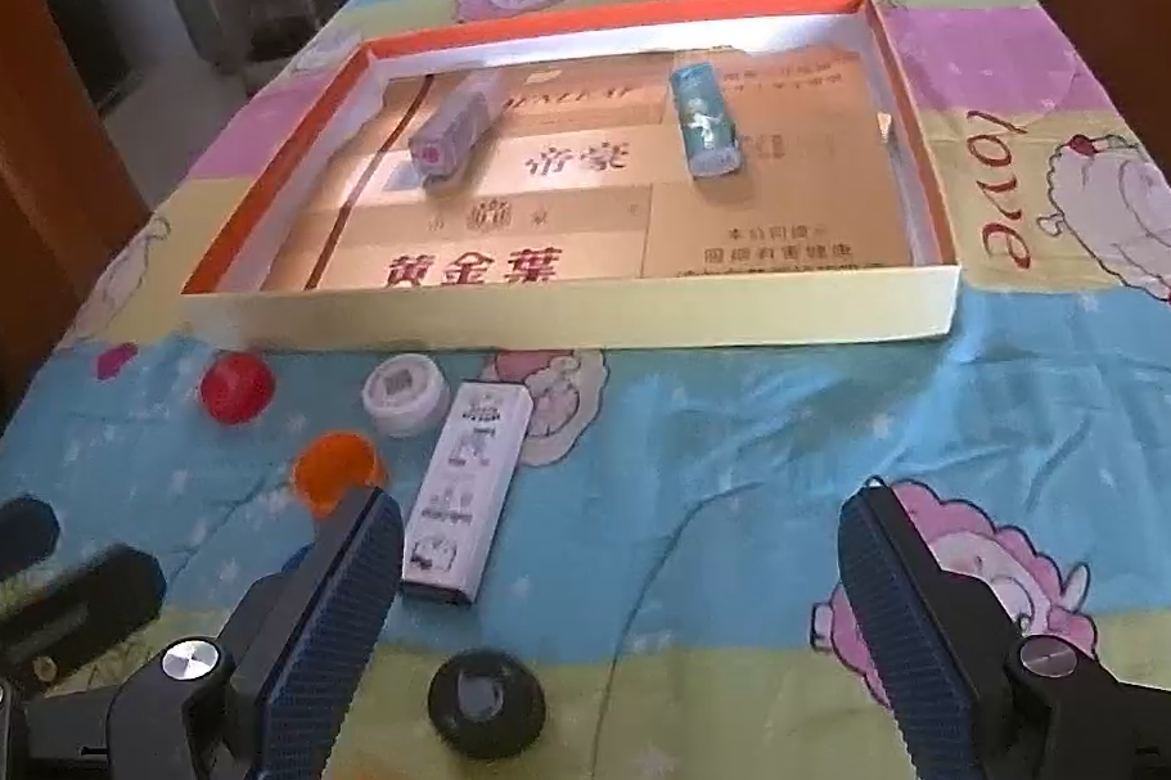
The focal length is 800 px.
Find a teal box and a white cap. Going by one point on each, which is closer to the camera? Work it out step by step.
Teal box: at (703, 118), depth ≈ 34.5 cm
White cap: at (401, 395), depth ≈ 26.3 cm
Compare the depths: 26.3 < 34.5
Answer: white cap
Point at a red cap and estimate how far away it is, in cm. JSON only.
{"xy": [234, 388], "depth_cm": 27.9}
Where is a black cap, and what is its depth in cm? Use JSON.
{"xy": [489, 703], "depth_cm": 17.9}
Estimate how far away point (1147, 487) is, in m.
0.201
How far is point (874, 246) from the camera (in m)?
0.294
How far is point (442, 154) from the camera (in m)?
0.362
